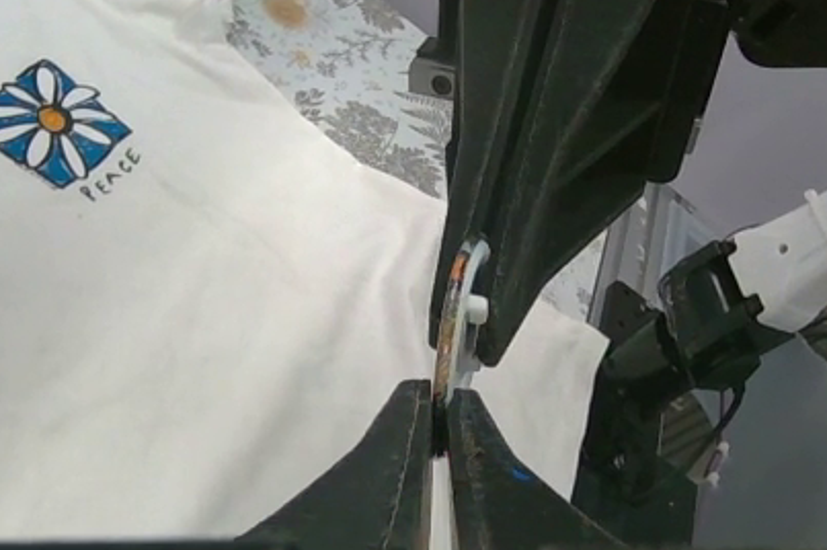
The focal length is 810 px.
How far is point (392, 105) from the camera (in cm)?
67.3
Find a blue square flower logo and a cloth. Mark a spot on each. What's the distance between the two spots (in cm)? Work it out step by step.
Blue square flower logo: pixel (46, 122), depth ≈ 47.1 cm
Cloth: pixel (115, 302), depth ≈ 43.8 cm
Offset across the image ≈ 12.0 cm
Depth offset = 47.1 − 43.8 = 3.3 cm
Distance = √(offset across the image² + depth offset²) = √(12.0² + 3.3²) = 12.4 cm
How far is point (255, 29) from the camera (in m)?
0.627
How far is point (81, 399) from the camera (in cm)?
40.0
